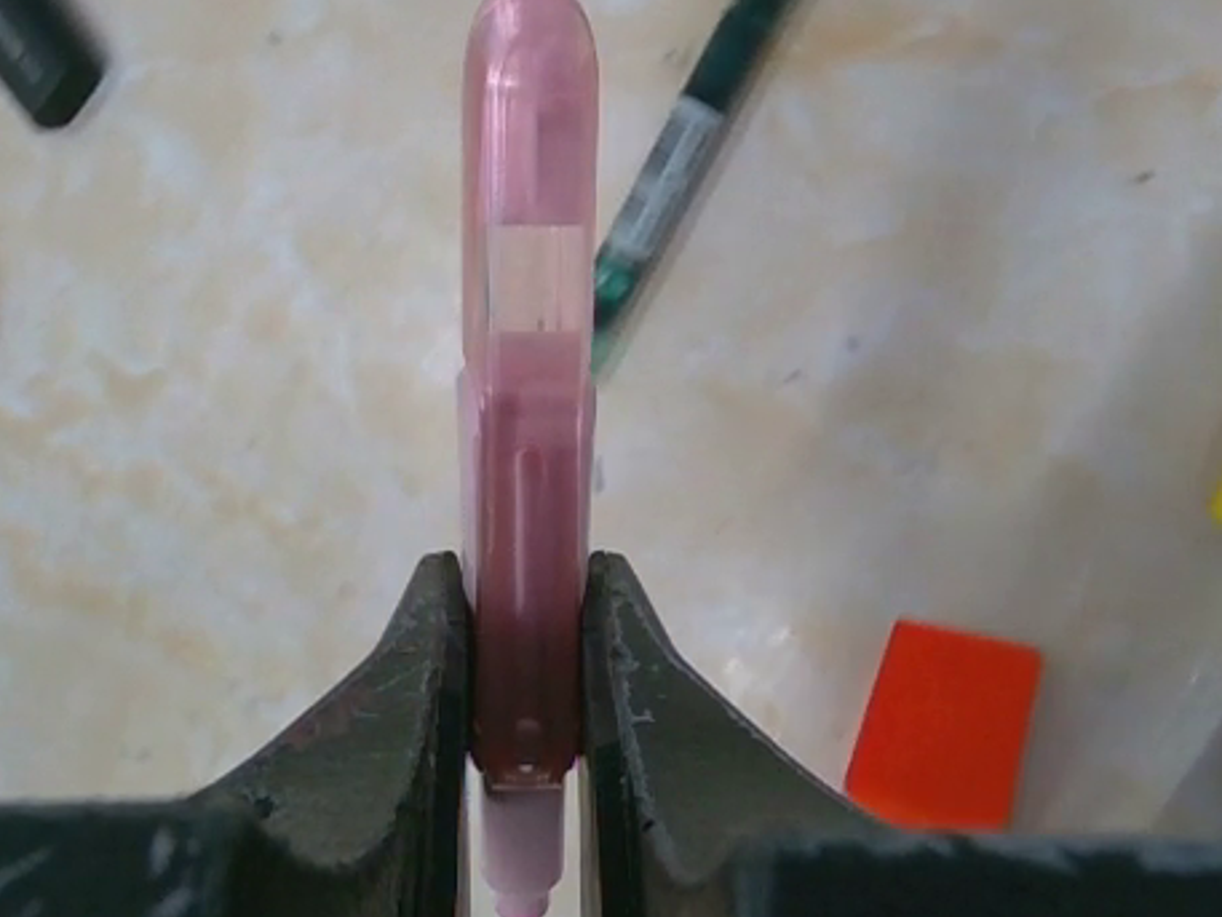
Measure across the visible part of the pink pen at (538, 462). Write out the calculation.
Physical size ≈ 1.3 cm
Edges: (462, 461), (590, 463)
Size in the image = √((590 − 462)² + (463 − 461)²) = 128 px
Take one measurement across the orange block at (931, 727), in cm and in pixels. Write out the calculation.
Physical size ≈ 2.6 cm
Edges: (864, 713), (1023, 747)
Size in the image = √((1023 − 864)² + (747 − 713)²) = 163 px
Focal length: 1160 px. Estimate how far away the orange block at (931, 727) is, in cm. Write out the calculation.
Depth = focal length × physical size / size in the image = 1160 × 2.6 / 163 = 18.5 cm
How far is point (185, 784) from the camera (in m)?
0.281
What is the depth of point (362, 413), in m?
0.258
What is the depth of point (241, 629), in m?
0.273
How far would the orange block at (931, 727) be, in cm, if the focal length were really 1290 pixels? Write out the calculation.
Depth = focal length × physical size / size in the image = 1290 × 2.6 / 163 = 20.6 cm
